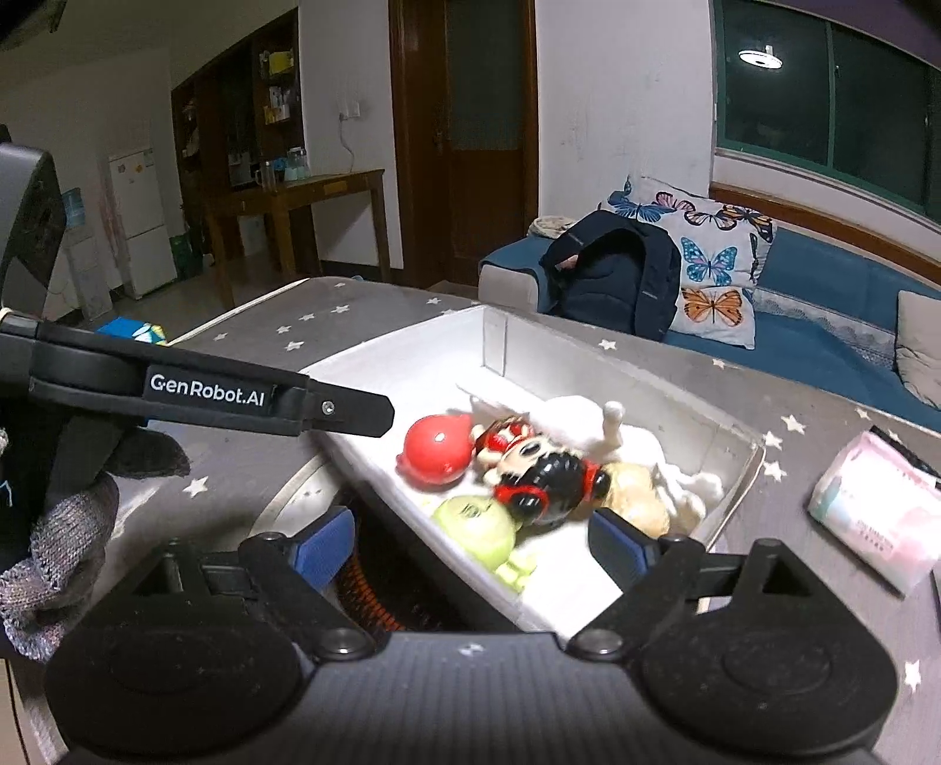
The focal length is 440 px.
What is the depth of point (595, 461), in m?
0.277
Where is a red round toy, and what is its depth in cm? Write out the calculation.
Pixel: (436, 455)
Endpoints: (402, 451), (472, 449)
Apparent size = √((472 − 402)² + (451 − 449)²) = 70 px
True size ≈ 4.7 cm
Depth = focal length × true size ÷ apparent size = 440 × 4.7 ÷ 70 = 29.5 cm
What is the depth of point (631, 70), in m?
1.352
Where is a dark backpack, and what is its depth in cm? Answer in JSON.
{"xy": [622, 285], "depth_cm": 116.7}
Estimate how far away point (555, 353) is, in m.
0.358
